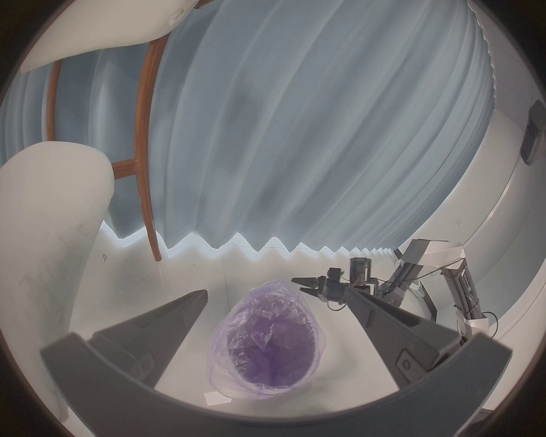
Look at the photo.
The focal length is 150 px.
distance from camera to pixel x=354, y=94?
Pixel x=354, y=94 appears at a camera distance of 31.1 cm.

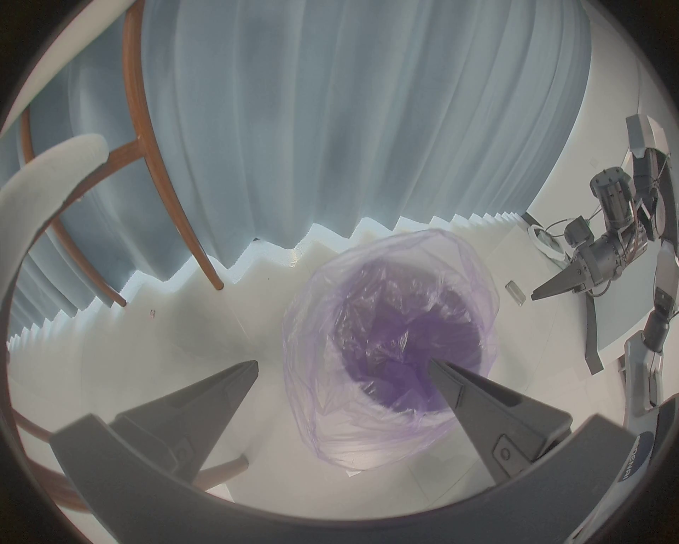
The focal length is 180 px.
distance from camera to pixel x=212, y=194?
Pixel x=212, y=194 appears at a camera distance of 32.0 cm.

